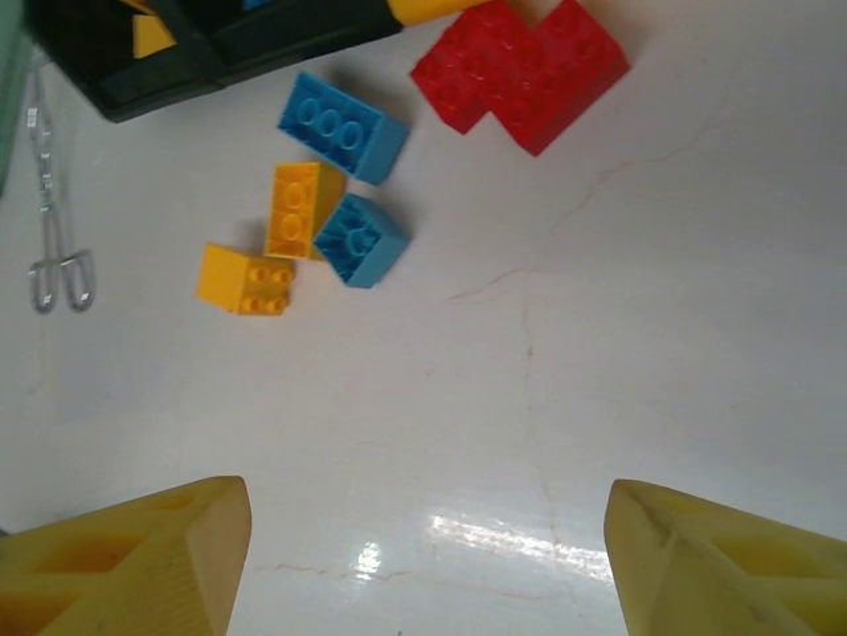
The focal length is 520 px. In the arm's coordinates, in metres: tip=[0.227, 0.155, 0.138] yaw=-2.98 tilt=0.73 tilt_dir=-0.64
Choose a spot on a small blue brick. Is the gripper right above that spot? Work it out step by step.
Small blue brick: pixel (360, 239)
Where the gripper would land: (600, 413)
Gap right in the image ~ -0.111 m
Gap up in the image ~ 0.077 m
Image right, in the arm's axes = (cos(yaw), sin(yaw)) = (cos(-2.98), sin(-2.98)) = (-0.987, -0.161)
Image up, in the arm's axes = (-sin(yaw), cos(yaw)) = (0.161, -0.987)
Move = gap right * image right + gap up * image up = -0.111 * (-0.987, -0.161) + 0.077 * (0.161, -0.987) = (0.122, -0.058) m
Target = tip + move = (0.227, 0.155) + (0.122, -0.058) = (0.349, 0.097) m
Length of the move = sqrt(0.122**2 + (-0.058)**2) = 0.135 m
Lined up (within 0.02 m)? 0.135 >= 0.02, so no
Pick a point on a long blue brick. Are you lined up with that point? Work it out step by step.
Long blue brick: pixel (342, 126)
Where the gripper would land: (600, 413)
Gap right in the image ~ -0.114 m
Gap up in the image ~ 0.129 m
Image right, in the arm's axes = (cos(yaw), sin(yaw)) = (cos(-2.98), sin(-2.98)) = (-0.987, -0.161)
Image up, in the arm's axes = (-sin(yaw), cos(yaw)) = (0.161, -0.987)
Move = gap right * image right + gap up * image up = -0.114 * (-0.987, -0.161) + 0.129 * (0.161, -0.987) = (0.133, -0.109) m
Target = tip + move = (0.227, 0.155) + (0.133, -0.109) = (0.360, 0.046) m
Length of the move = sqrt(0.133**2 + (-0.109)**2) = 0.172 m
Lined up (within 0.02 m)? 0.172 >= 0.02, so no
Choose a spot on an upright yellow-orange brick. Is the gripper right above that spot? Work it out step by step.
Upright yellow-orange brick: pixel (302, 207)
Where the gripper would land: (600, 413)
Gap right in the image ~ -0.141 m
Gap up in the image ~ 0.095 m
Image right, in the arm's axes = (cos(yaw), sin(yaw)) = (cos(-2.98), sin(-2.98)) = (-0.987, -0.161)
Image up, in the arm's axes = (-sin(yaw), cos(yaw)) = (0.161, -0.987)
Move = gap right * image right + gap up * image up = -0.141 * (-0.987, -0.161) + 0.095 * (0.161, -0.987) = (0.154, -0.071) m
Target = tip + move = (0.227, 0.155) + (0.154, -0.071) = (0.381, 0.084) m
Length of the move = sqrt(0.154**2 + (-0.071)**2) = 0.170 m
Lined up (within 0.02 m)? 0.170 >= 0.02, so no
